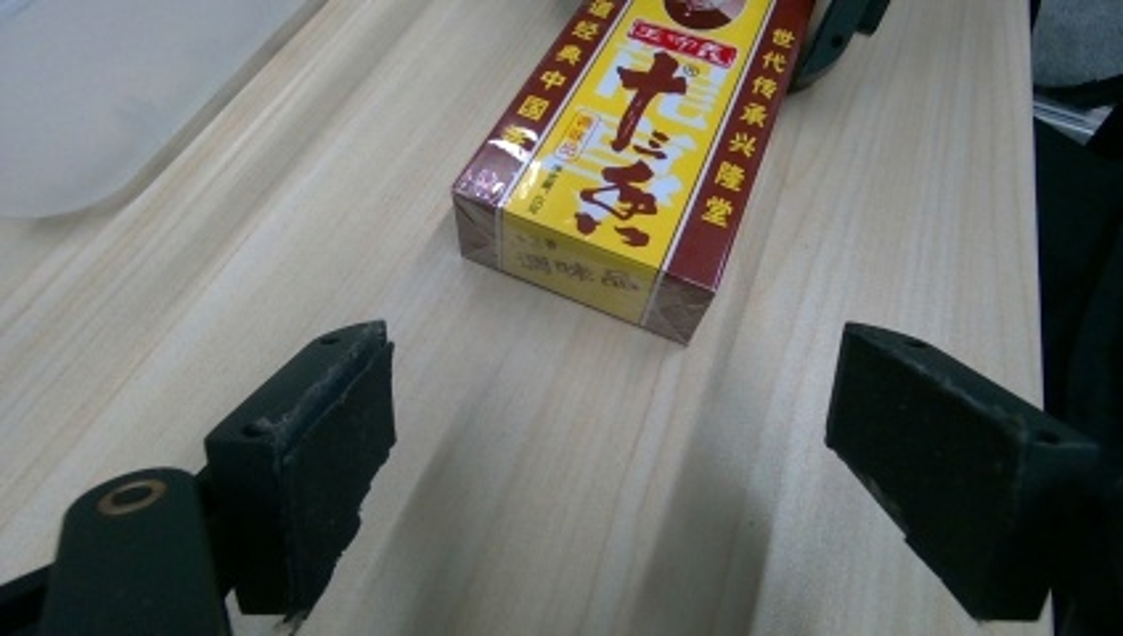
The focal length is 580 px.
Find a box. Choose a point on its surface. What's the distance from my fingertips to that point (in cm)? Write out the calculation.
Where the fingertips would meet: pixel (610, 356), depth ≈ 11.4 cm
Box: pixel (602, 189), depth ≈ 12.5 cm
Forward = object depth - fingertip depth = 12.5 - 11.4 = 1.1 cm
Right of the fingertips ≈ -0.1 cm
Down from the fingertips ≈ -3.5 cm
Straight-line distance = √(forward² + right² + down²) = √(1.1² + (-0.1)² + (-3.5)²) = 3.7 cm
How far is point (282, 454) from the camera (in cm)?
6.2
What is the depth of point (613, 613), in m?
0.107
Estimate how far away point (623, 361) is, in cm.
13.2
